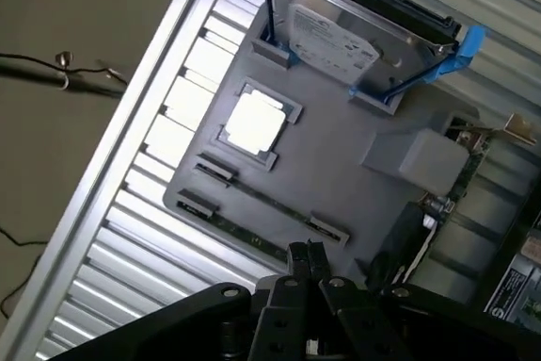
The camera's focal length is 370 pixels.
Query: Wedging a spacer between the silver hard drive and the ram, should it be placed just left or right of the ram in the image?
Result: right
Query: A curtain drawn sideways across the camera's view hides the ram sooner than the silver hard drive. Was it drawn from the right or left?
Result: left
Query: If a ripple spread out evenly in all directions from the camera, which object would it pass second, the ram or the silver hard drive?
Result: the ram
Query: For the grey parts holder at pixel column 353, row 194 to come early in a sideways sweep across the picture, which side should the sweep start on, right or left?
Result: right
